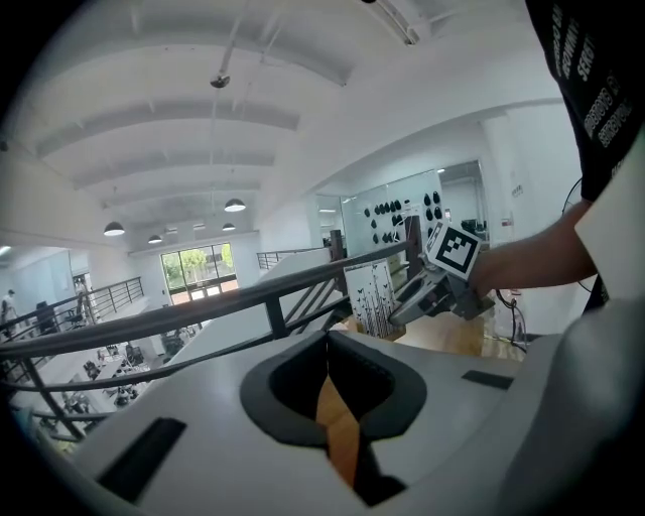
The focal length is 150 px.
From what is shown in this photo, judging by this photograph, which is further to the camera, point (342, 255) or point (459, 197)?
point (459, 197)

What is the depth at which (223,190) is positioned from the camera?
4185 millimetres

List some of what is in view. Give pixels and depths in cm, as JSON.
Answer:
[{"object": "card stand", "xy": [372, 299], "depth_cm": 23.8}]

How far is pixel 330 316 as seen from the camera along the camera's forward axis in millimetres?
2452

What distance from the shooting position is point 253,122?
217.7 cm

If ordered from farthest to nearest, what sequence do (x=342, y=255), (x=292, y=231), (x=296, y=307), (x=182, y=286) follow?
(x=182, y=286) > (x=292, y=231) > (x=342, y=255) > (x=296, y=307)

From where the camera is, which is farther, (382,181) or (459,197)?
(459,197)

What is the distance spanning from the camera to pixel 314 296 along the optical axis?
7.925ft

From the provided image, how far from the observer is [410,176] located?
9.753 ft

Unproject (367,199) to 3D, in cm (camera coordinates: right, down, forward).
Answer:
(119.5, -163.0, 400.3)

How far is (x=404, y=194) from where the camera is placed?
3193 millimetres

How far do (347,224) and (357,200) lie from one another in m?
0.783

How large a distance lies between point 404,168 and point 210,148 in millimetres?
4321

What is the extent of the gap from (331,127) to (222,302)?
281.0 cm

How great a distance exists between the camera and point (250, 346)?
1.747 ft

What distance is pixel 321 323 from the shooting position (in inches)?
96.49

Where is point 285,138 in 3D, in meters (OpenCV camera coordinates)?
(-0.928, -2.865, 3.062)

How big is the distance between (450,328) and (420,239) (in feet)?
4.318
